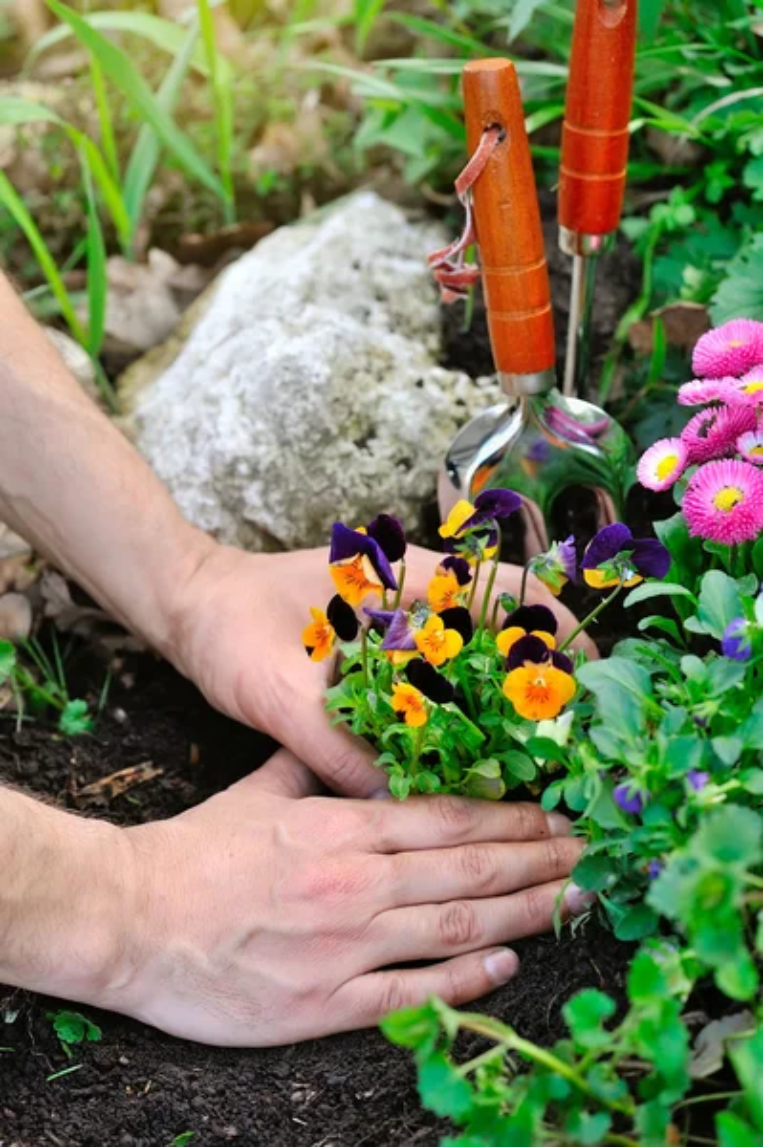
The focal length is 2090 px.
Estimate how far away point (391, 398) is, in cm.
96.9
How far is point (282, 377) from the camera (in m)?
0.961
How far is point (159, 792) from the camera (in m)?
0.899
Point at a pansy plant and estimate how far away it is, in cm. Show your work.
Pixel: (456, 650)
Edges: (356, 731), (624, 528)
Span in pixels = sqrt((624 - 356)^2 + (731 - 528)^2) = 336 px
Actual span: about 12.5 cm
Depth = focal length * actual span / span in pixels = 2090 * 12.5 / 336 = 77.8 cm
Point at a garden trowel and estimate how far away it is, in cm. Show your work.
Pixel: (524, 343)
Edges: (486, 60), (547, 545)
Span in pixels = sqrt((547 - 486)^2 + (545 - 60)^2) = 489 px
Actual span: about 19.9 cm
Depth = focal length * actual span / span in pixels = 2090 * 19.9 / 489 = 85.1 cm
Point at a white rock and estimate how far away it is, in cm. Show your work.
Pixel: (312, 385)
Edges: (205, 526), (427, 224)
Span in pixels = sqrt((427 - 205)^2 + (526 - 224)^2) = 375 px
Actual span: about 17.5 cm
Depth = focal length * actual span / span in pixels = 2090 * 17.5 / 375 = 97.5 cm
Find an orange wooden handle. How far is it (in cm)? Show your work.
Pixel: (509, 224)
Edges: (490, 60), (528, 373)
Span in pixels = sqrt((528 - 490)^2 + (373 - 60)^2) = 315 px
Actual span: about 12.2 cm
Depth = focal length * actual span / span in pixels = 2090 * 12.2 / 315 = 80.9 cm
